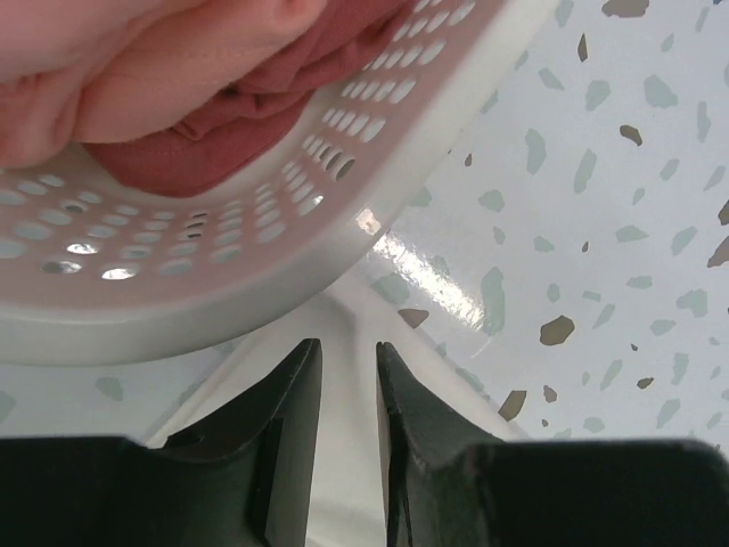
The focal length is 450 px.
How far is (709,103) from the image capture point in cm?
20.6

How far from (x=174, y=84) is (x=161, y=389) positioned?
0.118 meters

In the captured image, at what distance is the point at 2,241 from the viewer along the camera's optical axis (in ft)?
0.309

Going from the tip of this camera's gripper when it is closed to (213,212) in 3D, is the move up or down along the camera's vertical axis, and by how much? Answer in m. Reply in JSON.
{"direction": "up", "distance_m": 0.045}

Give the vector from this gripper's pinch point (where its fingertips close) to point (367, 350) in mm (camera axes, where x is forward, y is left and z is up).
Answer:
(42, -6, -7)

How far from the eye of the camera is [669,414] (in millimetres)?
242

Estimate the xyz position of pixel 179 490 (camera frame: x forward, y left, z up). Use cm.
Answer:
(4.5, 2.0, -2.2)

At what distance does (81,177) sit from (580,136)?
7.65 inches

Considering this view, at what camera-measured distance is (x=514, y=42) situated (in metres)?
0.090

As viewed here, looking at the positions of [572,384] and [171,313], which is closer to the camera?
[171,313]

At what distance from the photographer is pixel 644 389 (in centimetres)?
23.3

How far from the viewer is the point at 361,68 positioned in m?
0.146

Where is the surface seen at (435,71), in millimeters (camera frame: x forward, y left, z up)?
(97, -14, 45)

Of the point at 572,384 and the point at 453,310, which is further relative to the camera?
the point at 572,384

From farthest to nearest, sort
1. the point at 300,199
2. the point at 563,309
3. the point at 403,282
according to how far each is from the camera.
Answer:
the point at 563,309 → the point at 403,282 → the point at 300,199

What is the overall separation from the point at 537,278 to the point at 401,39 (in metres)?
0.122

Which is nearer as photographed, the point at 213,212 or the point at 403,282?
the point at 213,212

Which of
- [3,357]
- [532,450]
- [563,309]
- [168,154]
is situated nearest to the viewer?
[532,450]

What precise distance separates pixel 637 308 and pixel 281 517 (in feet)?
0.672

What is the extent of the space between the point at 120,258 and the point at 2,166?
46 mm

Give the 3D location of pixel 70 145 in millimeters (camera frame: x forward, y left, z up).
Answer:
(140, 97, 42)

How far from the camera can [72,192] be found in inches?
5.25

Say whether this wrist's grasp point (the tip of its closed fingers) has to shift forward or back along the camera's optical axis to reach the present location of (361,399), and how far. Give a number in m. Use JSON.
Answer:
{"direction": "forward", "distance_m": 0.046}

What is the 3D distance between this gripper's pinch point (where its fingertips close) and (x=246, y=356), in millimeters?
53

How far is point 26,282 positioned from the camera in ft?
0.277

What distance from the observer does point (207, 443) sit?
69 millimetres

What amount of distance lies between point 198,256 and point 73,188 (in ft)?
0.205
